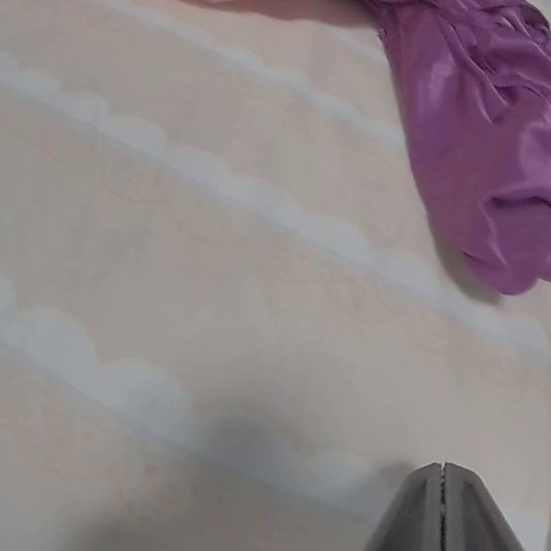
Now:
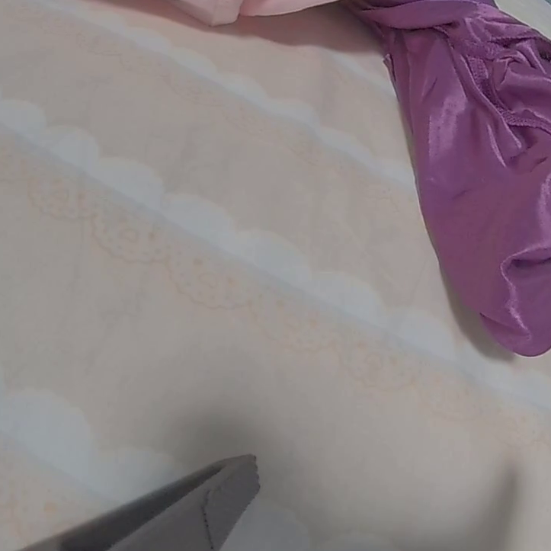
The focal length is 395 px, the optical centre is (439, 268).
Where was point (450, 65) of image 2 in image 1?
[438, 33]
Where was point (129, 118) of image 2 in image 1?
[137, 83]
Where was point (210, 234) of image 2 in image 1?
[209, 180]
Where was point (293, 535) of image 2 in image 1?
[275, 447]
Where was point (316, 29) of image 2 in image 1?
[311, 5]
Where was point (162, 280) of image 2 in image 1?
[164, 218]
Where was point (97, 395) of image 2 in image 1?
[100, 314]
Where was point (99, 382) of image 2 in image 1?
[102, 304]
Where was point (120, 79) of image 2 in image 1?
[128, 50]
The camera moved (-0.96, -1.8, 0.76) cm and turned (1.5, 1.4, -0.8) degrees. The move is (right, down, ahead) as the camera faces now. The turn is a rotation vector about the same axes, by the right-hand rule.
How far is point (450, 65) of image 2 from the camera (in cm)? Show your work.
Same point in image 1: (438, 33)
Lens distortion: too large to triangulate
Depth by eye ~ 20.6 cm
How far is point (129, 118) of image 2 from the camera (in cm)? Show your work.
Same point in image 1: (137, 83)
Lens distortion: too large to triangulate
Depth by eye ~ 12.2 cm
